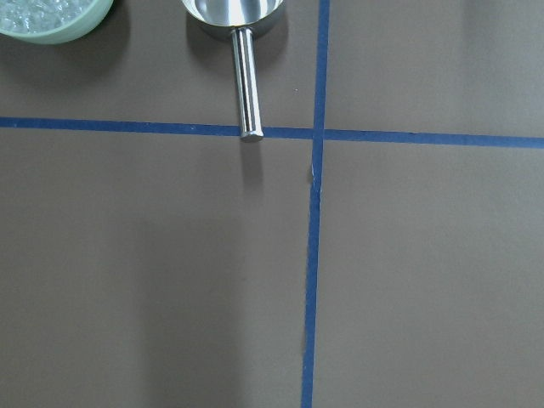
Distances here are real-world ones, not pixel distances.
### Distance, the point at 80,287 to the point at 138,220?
About 8.2 centimetres apart.

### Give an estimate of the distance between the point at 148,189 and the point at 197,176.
Looks like 4.8 centimetres.

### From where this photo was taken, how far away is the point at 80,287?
Roughly 36.5 centimetres.

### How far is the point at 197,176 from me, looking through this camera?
It's roughly 36.9 centimetres from the lens.

